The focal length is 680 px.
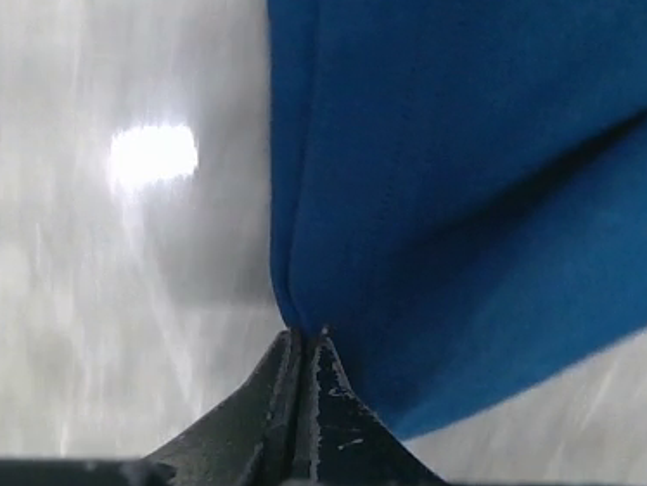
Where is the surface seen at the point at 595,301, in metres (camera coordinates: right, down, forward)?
(0.066, 0.014, 0.163)

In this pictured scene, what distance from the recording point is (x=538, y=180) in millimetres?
149

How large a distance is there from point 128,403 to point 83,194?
0.199 feet

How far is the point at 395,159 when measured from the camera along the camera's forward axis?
0.474ft

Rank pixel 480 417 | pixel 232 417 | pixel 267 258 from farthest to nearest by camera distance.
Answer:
pixel 480 417 → pixel 267 258 → pixel 232 417

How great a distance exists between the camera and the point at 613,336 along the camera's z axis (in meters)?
0.170

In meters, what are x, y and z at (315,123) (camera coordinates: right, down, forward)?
(-0.002, -0.025, 0.141)

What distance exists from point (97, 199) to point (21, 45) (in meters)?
0.034

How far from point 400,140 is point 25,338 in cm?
10.3

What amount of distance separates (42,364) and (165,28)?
9.1 centimetres

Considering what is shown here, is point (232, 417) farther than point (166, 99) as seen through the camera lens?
No

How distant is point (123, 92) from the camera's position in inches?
5.43

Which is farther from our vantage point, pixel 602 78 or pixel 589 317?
pixel 589 317

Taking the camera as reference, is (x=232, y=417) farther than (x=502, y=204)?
No

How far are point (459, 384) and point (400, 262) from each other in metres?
0.039

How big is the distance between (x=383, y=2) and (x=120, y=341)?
0.101 meters

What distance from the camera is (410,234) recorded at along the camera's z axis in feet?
0.503

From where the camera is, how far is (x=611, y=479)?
0.199m

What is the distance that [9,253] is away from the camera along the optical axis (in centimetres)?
15.5

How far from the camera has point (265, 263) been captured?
0.159 metres

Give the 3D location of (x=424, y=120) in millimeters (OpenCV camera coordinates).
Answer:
(21, -25, 141)

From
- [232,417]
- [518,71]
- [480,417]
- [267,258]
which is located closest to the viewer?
[232,417]

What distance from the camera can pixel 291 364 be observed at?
121mm
